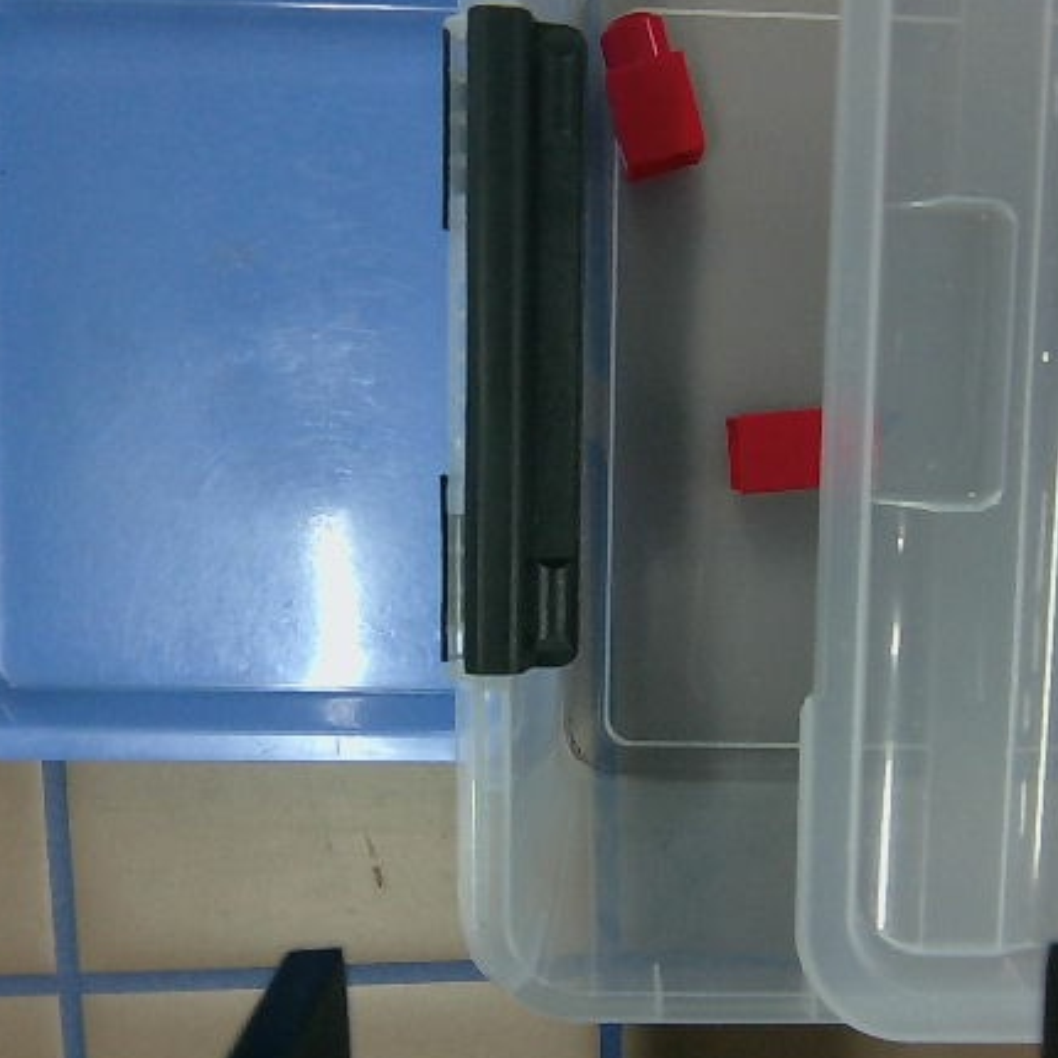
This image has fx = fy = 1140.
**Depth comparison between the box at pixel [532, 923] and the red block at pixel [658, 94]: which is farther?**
The red block

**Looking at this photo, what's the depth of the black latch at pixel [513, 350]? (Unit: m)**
0.31 m

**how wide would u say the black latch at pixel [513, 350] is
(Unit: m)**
0.03 m

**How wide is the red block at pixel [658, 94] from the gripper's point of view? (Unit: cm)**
3 cm

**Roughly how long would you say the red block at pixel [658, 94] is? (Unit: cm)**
6 cm

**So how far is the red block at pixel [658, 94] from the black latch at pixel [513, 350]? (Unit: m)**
0.18 m

